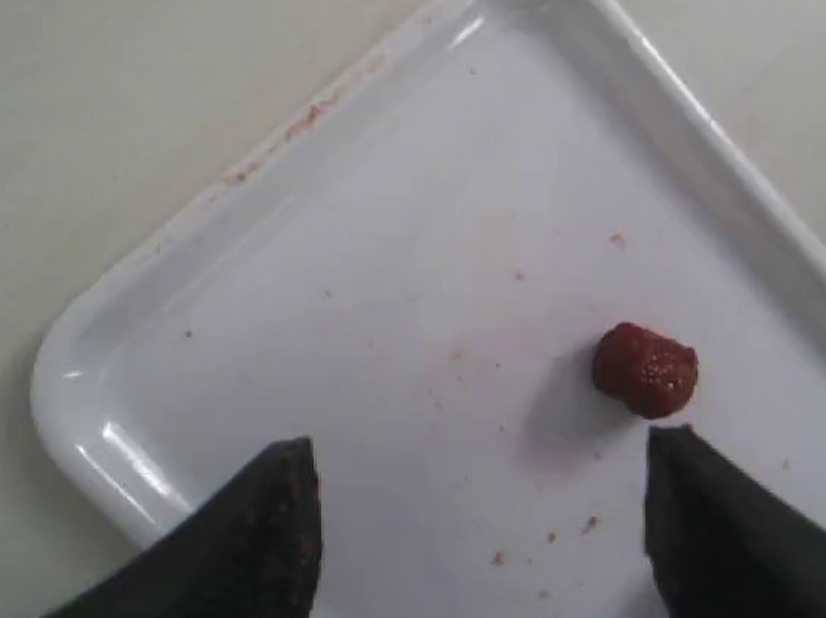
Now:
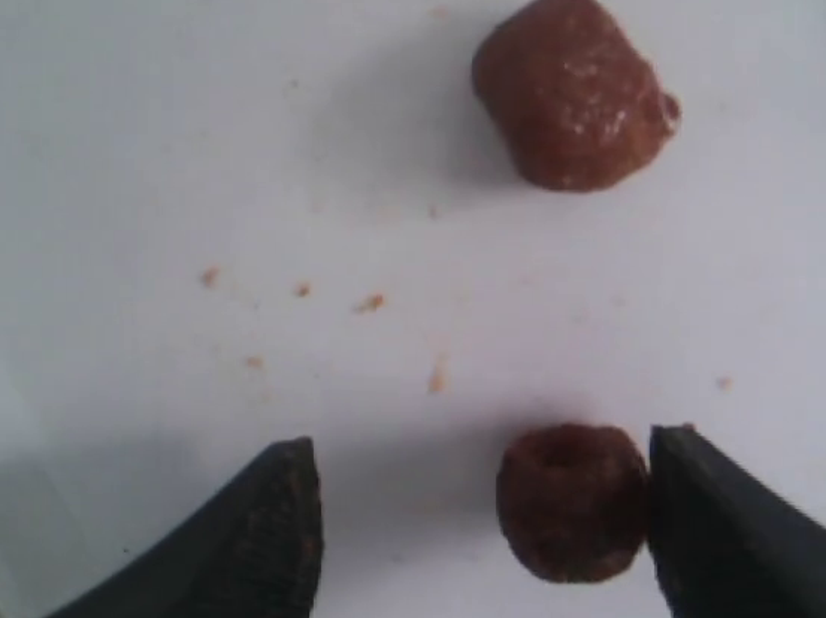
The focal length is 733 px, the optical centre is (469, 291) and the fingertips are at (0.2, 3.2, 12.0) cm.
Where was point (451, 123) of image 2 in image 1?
[585, 405]
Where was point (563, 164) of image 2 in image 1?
[644, 398]
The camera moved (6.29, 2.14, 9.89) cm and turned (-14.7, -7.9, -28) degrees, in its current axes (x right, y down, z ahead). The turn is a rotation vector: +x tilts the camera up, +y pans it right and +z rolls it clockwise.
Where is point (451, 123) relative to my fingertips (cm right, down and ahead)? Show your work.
Same point in image 1: (585, 405)
Lens distortion: small
With the camera's turn undone = (585, 405) rotated by (14.7, 7.9, 28) degrees = (662, 290)
Parallax in x = 662 - 451 = 211 px
Pixels from centre = 662 - 469 = 193 px
Depth = (focal length × move right - pixels from centre × move ahead) / parallax = (733 × 6.29 - 193 × 9.89) / 211 = (4610.57 - 1908.77) / 211 = 2701.8 / 211 = 12.8 cm
Right of the camera = (x - centre x) × depth / focal length = (451 - 469) × 12.8 / 733 = -0.3 cm
Down from the camera = (y - centre y) × depth / focal length = (123 - 291) × 12.8 / 733 = -2.9 cm
From the fingertips = (right, down, depth) - fingertips = (-0.3, -2.9, 12.8) - (0.2, 3.2, 12.0) = (-0.5, -6.1, 0.8) cm
Between the fingers? no
